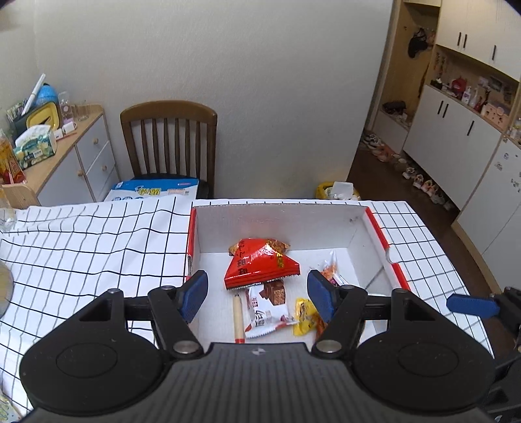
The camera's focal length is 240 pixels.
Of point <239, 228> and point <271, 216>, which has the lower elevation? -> point <239, 228>
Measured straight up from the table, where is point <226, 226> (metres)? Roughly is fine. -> 0.06 m
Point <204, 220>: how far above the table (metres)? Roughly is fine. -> 0.08 m
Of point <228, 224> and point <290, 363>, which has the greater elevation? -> point <290, 363>
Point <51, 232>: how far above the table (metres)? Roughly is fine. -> 0.00 m
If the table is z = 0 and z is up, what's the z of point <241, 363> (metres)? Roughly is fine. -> 0.27 m
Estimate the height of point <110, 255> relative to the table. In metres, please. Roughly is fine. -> 0.00 m
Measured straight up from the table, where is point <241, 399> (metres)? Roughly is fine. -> 0.28 m
